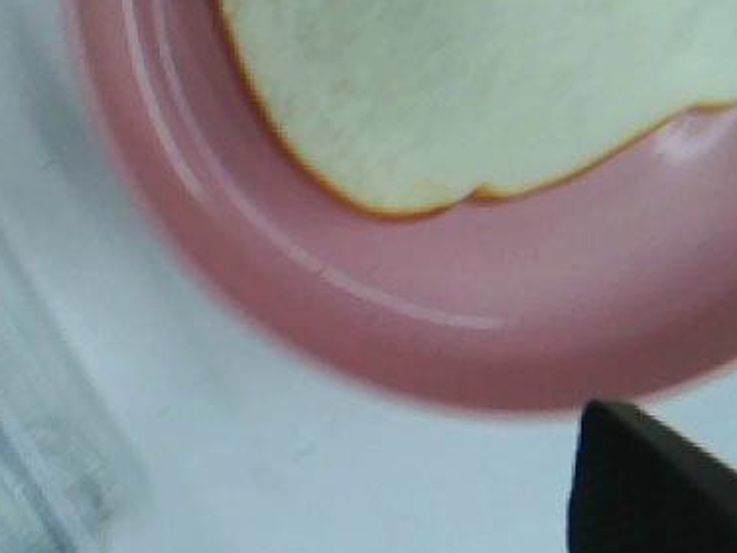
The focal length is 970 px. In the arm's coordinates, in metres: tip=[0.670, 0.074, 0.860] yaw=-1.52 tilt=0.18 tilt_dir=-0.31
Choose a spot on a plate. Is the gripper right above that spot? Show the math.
Plate: at (625, 282)
Going straight down, the gripper lands at: (214, 268)
Offset right in the picture ≈ 0.106 m
Offset up in the picture ≈ -0.008 m
Picture right, in the arm's axes = (cos(yaw), sin(yaw)) = (cos(-1.52), sin(-1.52)) = (0.051, -0.999)
Picture up, in the arm's axes = (-sin(yaw), cos(yaw)) = (0.999, 0.051)
Move = offset right × picture right + offset up × picture up = 0.106 × (0.051, -0.999) + (-0.008) × (0.999, 0.051) = (-0.003, -0.106) m
Target = tip + move = (0.670, 0.074) + (-0.003, -0.106) = (0.667, -0.032) m
Distance to move = √((-0.003)² + (-0.106)²) = 0.106 m
Lined up (within 0.02 m)? 0.106 ≥ 0.02, so no
